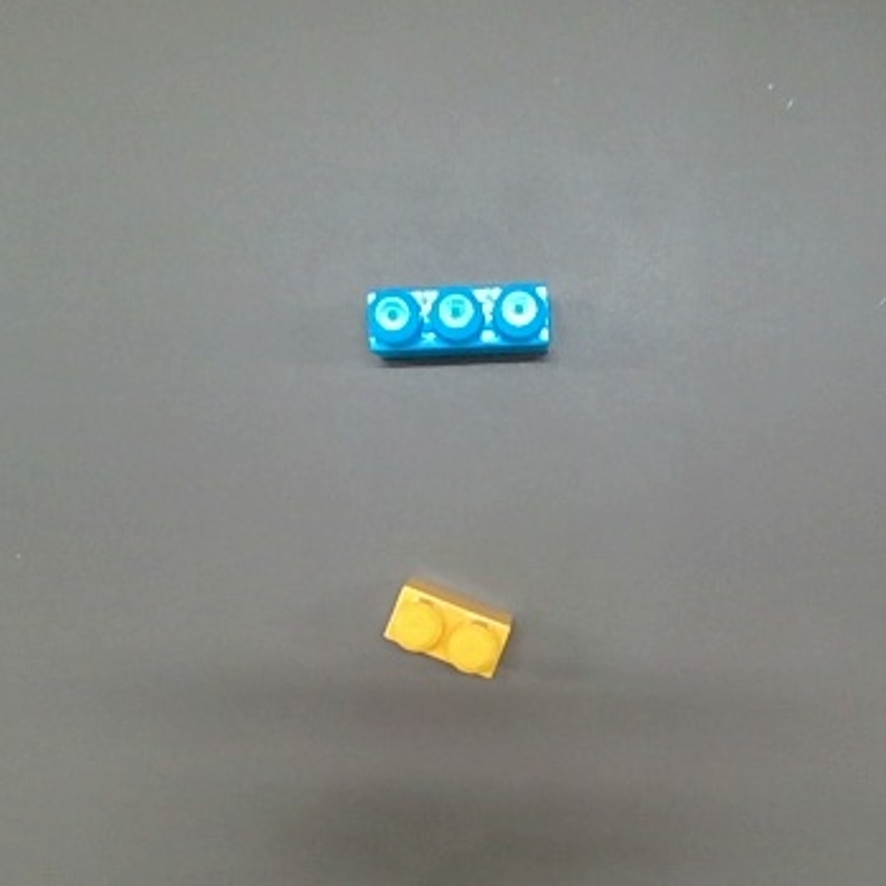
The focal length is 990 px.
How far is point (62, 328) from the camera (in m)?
0.55
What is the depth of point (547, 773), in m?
0.58
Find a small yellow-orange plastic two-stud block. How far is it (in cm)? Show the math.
Pixel: (437, 623)
Endpoints: (394, 607), (502, 649)
Apparent size = sqrt((502 - 394)^2 + (649 - 607)^2) = 116 px
Actual size ≈ 6.2 cm
Distance from the camera = focal length * actual size / apparent size = 990 * 6.2 / 116 = 52.9 cm
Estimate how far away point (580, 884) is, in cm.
58.6
